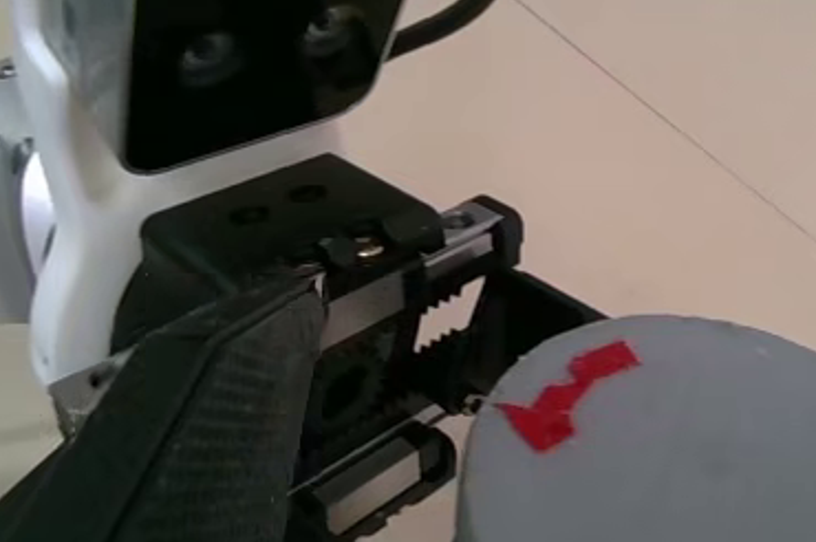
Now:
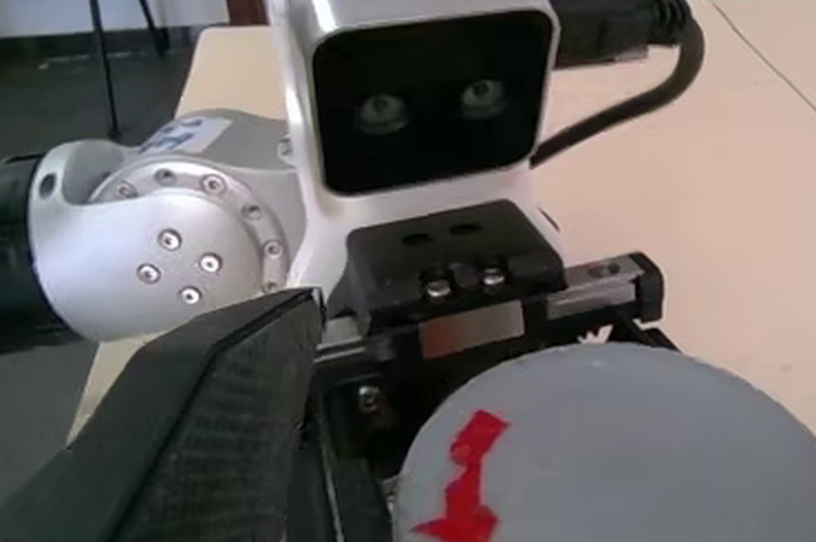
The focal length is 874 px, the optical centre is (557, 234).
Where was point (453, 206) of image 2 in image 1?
[264, 175]
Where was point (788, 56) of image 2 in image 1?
[551, 1]
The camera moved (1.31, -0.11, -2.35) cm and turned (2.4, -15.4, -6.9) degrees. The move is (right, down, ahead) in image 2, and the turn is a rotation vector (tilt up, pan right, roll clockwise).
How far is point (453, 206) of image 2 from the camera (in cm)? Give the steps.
Match in image 1: (264, 175)
Lens distortion: small
Without the rotation = (264, 175) rotated by (-2.4, 15.4, 6.9) degrees = (515, 195)
Disparity in x = 515 - 453 = 62 px
Pixels from centre = 515 - 557 = -42 px
Depth = (focal length · move right - pixels from centre · move ahead) / disparity = (874 · 1.31 - (-42) · (-2.35)) / 62 = (1144.94 - 98.7) / 62 = 1046.24 / 62 = 16.9 cm
